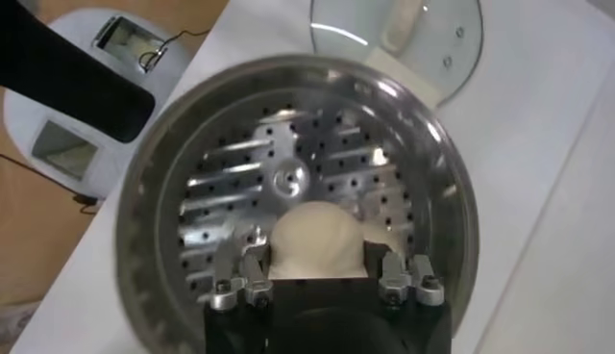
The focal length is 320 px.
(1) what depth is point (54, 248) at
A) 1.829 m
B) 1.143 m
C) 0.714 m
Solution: B) 1.143 m
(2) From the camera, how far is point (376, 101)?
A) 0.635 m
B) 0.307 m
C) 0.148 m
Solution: B) 0.307 m
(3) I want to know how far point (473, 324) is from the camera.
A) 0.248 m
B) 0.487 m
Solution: B) 0.487 m
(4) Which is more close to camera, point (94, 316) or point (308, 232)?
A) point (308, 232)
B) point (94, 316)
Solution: A) point (308, 232)
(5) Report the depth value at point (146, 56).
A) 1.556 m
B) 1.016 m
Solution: B) 1.016 m
